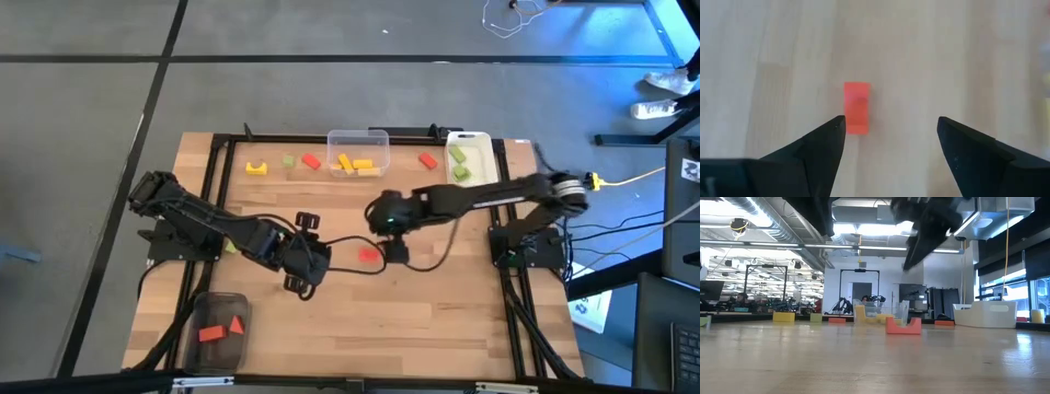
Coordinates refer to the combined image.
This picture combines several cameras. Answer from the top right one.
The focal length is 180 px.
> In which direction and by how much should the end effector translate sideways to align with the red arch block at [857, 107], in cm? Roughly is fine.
The horizontal offset in the image from the tool tip to the red arch block at [857, 107] is 3 centimetres left.
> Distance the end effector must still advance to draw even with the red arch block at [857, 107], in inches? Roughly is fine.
In the gripper's forward direction, the gap from the tips to the red arch block at [857, 107] measures 4 inches.
